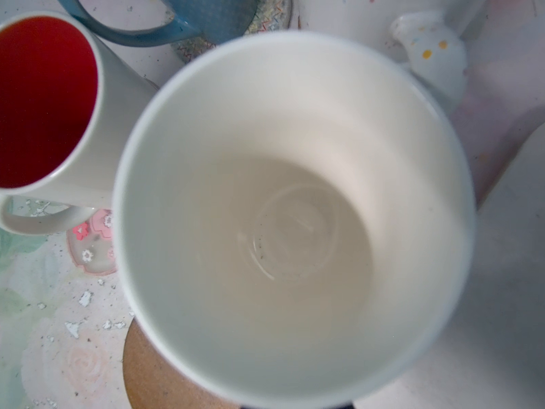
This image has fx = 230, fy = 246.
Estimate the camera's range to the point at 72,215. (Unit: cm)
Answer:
In camera coordinates, the point at 72,215 has a depth of 17.8 cm.
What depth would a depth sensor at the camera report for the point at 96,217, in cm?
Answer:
The distance from the camera to the point at 96,217 is 20.4 cm.
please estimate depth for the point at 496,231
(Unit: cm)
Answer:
The point at 496,231 has a depth from the camera of 13.8 cm.
